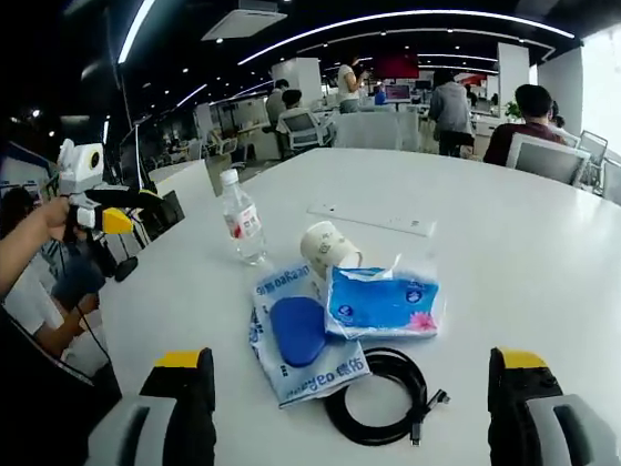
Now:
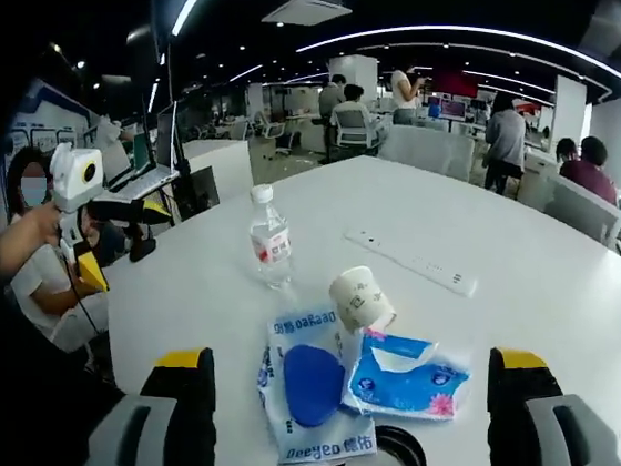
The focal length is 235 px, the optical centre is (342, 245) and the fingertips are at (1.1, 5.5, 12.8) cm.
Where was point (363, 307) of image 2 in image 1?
[330, 251]
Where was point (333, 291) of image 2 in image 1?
[303, 248]
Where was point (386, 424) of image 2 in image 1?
[373, 347]
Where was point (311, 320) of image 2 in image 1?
[287, 276]
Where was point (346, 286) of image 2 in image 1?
[313, 239]
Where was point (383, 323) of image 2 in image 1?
[352, 264]
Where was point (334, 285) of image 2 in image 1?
[303, 243]
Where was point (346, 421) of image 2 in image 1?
[335, 350]
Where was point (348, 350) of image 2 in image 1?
[324, 290]
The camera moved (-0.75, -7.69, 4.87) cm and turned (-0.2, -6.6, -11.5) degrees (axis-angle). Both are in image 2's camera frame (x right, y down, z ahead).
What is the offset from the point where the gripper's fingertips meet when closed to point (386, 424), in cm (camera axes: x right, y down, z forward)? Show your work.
In image 1: (373, 347)
Lens distortion: too large to triangulate
Estimated depth ≈ 22.4 cm
Right of the camera ≈ 5.4 cm
Down from the camera ≈ 22.1 cm
Offset = (right, down, depth) - fingertips = (5.4, 22.1, 22.4) - (1.1, 5.5, 12.8) = (4.3, 16.6, 9.6) cm
Is that point where the fingertips would close? no
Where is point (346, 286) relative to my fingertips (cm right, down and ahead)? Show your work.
In image 1: (313, 239)
Lens distortion: small
Without the rotation = (313, 239) rotated by (0.2, 6.6, 11.5) degrees = (342, 235)
Parallax in y = 235 - 286 = -51 px
Pixels from centre = 235 - 245 = -10 px
Depth = (focal length · move down - pixels from centre · move ahead) / parallax = (235 · (-7.69) - (-10) · 4.87) / (-51) = (-1807.15 - (-48.7)) / (-51) = -1758.45 / (-51) = 34.5 cm
Right of the camera = (x - centre x) · depth / focal length = (346 - 342) · 34.5 / 235 = 0.6 cm
Down from the camera = (y - centre y) · depth / focal length = (286 - 245) · 34.5 / 235 = 6.0 cm
Offset = (right, down, depth) - fingertips = (0.6, 6.0, 34.5) - (1.1, 5.5, 12.8) = (-0.5, 0.5, 21.7) cm
Is that point where the fingertips would close? no
